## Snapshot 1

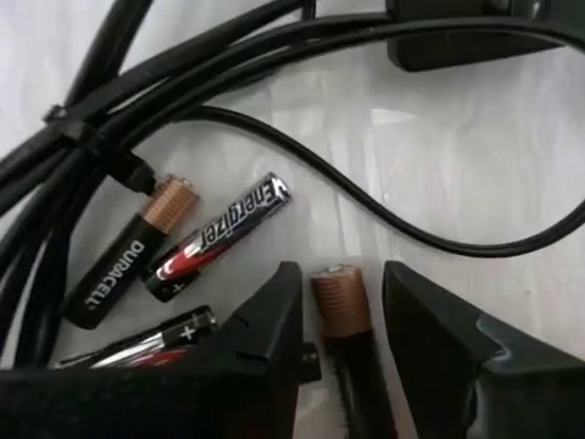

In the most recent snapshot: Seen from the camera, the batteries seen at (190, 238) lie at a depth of 103 millimetres.
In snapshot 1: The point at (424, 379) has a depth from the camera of 79 millimetres.
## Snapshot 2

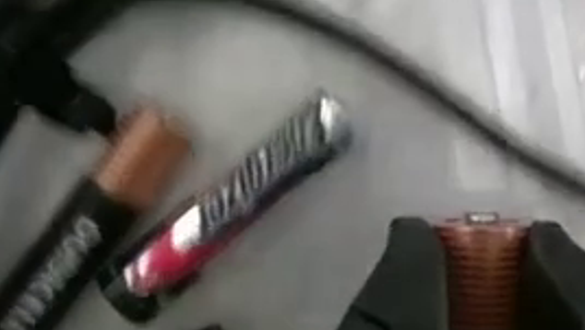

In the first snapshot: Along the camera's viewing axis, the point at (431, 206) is 117 millimetres out.
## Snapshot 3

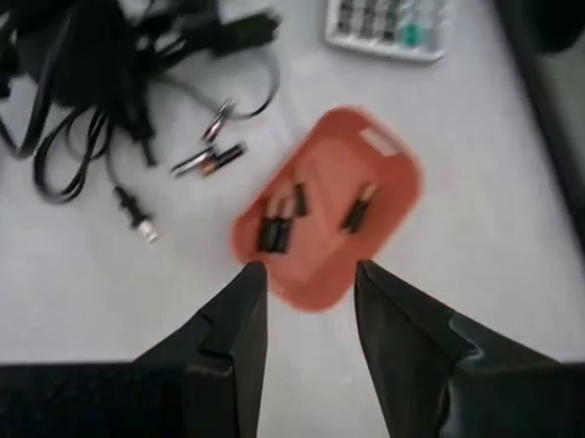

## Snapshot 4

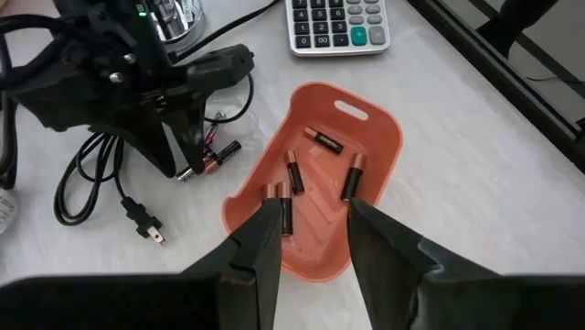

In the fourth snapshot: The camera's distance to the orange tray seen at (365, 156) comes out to 295 millimetres.
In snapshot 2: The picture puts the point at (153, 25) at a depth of 121 millimetres.
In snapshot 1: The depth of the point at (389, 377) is 111 millimetres.
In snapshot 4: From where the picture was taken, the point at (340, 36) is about 341 millimetres away.
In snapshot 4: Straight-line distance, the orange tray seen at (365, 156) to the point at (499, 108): 174 millimetres.
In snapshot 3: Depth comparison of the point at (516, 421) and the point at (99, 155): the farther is the point at (99, 155).
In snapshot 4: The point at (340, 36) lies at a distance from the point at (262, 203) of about 210 millimetres.
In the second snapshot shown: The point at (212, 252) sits 114 millimetres from the camera.
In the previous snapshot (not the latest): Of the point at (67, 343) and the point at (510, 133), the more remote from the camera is the point at (510, 133).
